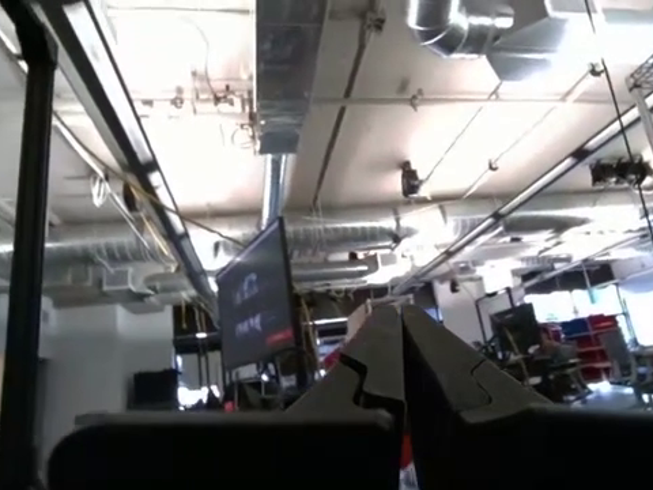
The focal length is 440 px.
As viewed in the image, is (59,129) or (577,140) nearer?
(59,129)

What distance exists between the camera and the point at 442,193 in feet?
16.800

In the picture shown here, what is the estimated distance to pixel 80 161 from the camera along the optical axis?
345.5cm

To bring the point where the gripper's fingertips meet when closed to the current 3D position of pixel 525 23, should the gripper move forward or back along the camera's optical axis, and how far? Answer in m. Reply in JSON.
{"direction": "forward", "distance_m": 2.207}

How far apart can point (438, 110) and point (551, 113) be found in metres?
1.099

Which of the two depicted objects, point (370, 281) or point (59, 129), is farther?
point (370, 281)

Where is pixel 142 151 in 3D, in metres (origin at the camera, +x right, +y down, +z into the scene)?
(-1.021, -0.518, 2.512)

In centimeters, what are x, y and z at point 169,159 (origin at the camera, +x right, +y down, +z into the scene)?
(-127.9, -69.5, 368.7)

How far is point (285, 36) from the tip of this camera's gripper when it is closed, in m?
2.352

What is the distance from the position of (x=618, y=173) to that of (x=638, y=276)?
4.380 ft

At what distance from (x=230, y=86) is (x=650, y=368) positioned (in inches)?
216.06

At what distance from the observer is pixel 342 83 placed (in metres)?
3.188

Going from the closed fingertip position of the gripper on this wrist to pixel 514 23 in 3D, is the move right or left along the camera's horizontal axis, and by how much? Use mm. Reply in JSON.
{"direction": "right", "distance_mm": 1008}

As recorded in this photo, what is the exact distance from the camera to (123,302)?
5384 mm

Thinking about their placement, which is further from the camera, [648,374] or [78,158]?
[648,374]

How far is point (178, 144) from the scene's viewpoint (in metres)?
3.522

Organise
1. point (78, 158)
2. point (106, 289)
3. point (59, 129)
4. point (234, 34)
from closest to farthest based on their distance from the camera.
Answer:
1. point (234, 34)
2. point (59, 129)
3. point (78, 158)
4. point (106, 289)

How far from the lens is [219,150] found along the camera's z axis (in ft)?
12.022

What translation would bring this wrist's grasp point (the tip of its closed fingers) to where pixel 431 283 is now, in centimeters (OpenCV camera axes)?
(133.1, 47.5, 544.9)

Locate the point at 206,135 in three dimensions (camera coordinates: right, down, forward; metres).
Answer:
(-0.922, -0.844, 3.464)

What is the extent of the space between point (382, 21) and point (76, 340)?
479.9cm

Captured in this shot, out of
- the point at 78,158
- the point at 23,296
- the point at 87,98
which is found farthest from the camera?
the point at 78,158

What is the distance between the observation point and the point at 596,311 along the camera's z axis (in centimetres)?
520.7

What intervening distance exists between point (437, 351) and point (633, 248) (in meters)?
6.627

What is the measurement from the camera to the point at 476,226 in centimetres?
515.1

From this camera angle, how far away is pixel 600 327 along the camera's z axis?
16.781 ft

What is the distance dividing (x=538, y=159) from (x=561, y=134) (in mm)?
485
